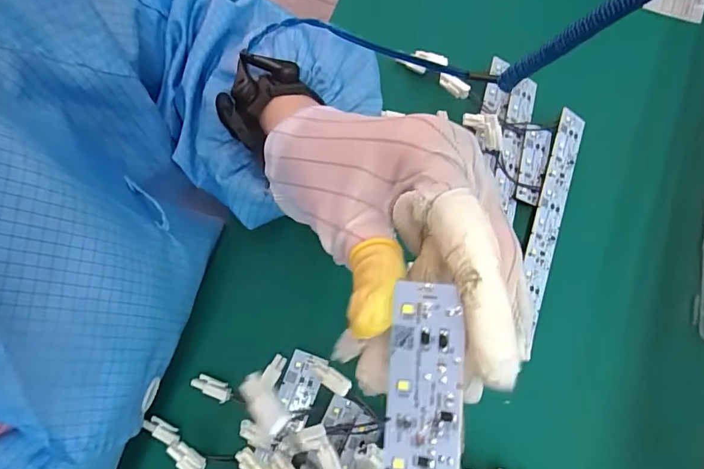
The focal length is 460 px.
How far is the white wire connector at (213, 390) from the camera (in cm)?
31.1
